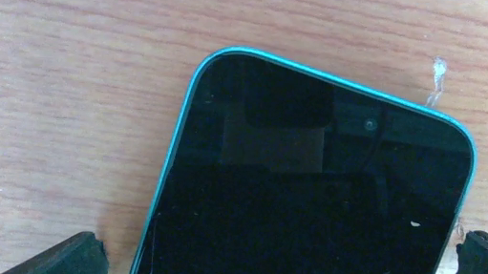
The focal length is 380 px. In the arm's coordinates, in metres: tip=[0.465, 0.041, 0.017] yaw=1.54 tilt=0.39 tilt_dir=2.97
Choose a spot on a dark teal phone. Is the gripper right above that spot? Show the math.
Dark teal phone: at (307, 202)
Spot straight below the gripper: (281, 255)
Gap right in the picture ~ 0.007 m
Gap up in the picture ~ 0.014 m
Picture right, in the arm's axes = (cos(yaw), sin(yaw)) = (cos(1.54), sin(1.54)) = (0.031, 1.000)
Picture up, in the arm's axes = (-sin(yaw), cos(yaw)) = (-1.000, 0.031)
Move = gap right * picture right + gap up * picture up = 0.007 * (0.031, 1.000) + 0.014 * (-1.000, 0.031) = (-0.014, 0.007) m
Goal = tip + move = (0.465, 0.041) + (-0.014, 0.007) = (0.451, 0.048) m
Distance to move = sqrt((-0.014)**2 + 0.007**2) = 0.016 m
Lined up (within 0.02 m)? 0.016 < 0.02, so yes
